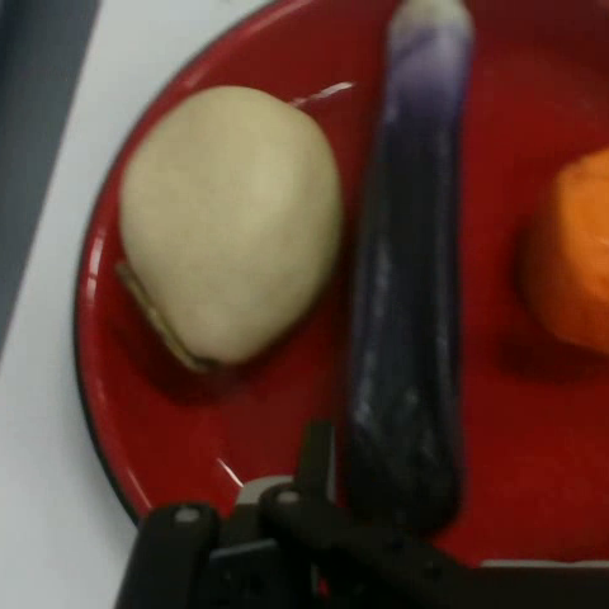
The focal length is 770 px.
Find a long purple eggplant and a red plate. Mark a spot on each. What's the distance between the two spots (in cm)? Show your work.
Long purple eggplant: pixel (404, 425), depth ≈ 23.6 cm
Red plate: pixel (570, 432), depth ≈ 26.0 cm
Offset in the image plane ≈ 5.7 cm
Depth offset = 26.0 − 23.6 = 2.4 cm
Distance = √(offset in the image plane² + depth offset²) = √(5.7² + 2.4²) = 6.2 cm
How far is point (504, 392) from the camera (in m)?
0.268
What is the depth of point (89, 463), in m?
0.289
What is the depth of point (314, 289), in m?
0.266
